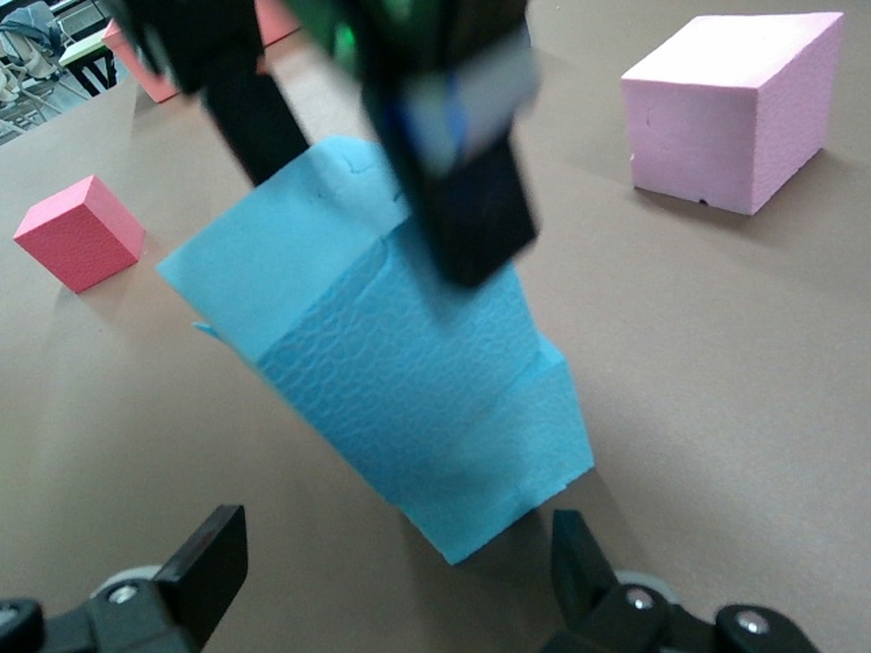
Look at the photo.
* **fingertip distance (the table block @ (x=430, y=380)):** 5.9 centimeters
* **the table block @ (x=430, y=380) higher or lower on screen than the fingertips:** higher
